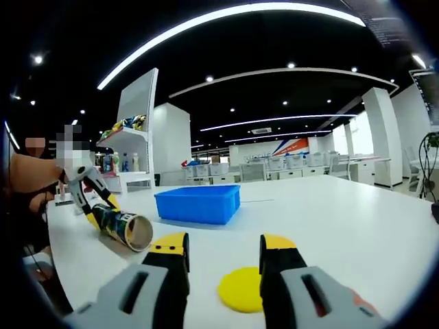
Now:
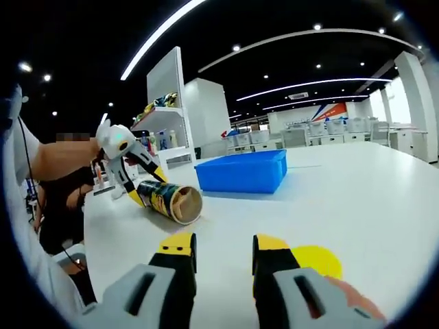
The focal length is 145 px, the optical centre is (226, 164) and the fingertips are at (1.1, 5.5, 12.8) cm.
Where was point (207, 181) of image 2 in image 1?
[165, 209]
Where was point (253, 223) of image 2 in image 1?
[205, 250]
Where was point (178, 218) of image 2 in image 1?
[131, 244]
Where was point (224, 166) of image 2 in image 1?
[181, 198]
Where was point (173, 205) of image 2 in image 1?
[128, 230]
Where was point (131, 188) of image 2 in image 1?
[88, 210]
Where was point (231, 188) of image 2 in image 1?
[186, 217]
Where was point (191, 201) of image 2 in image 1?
[143, 230]
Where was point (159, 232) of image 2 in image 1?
[114, 255]
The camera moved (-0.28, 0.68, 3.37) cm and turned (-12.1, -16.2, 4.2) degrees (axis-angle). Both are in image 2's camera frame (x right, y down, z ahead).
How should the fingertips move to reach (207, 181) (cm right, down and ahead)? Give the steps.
Match in image 1: (165, 209)
Lens distortion: small
Corrected for the turn = (165, 209) rotated by (12.1, 16.2, -4.2) degrees = (213, 177)
Parallax in x = 213 - 207 = 6 px, too small to triangulate
Estimated depth ≈ 38.9 cm
Right of the camera = (x - centre x) * depth / focal length = (207 - 226) * 38.9 / 145 = -5.1 cm
Down from the camera = (y - centre y) * depth / focal length = (181 - 164) * 38.9 / 145 = 4.6 cm
Offset = (right, down, depth) - fingertips = (-5.1, 4.6, 38.9) - (1.1, 5.5, 12.8) = (-6.2, -0.9, 26.1) cm
Between the fingers? no
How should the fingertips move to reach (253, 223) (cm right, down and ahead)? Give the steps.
Match in image 1: (205, 250)
Lens distortion: too large to triangulate
Estimated depth ≈ 20.4 cm
Right of the camera ≈ 4.0 cm
Down from the camera ≈ 8.8 cm
Offset = (right, down, depth) - fingertips = (4.0, 8.8, 20.4) - (1.1, 5.5, 12.8) = (2.9, 3.3, 7.6) cm
Between the fingers? no
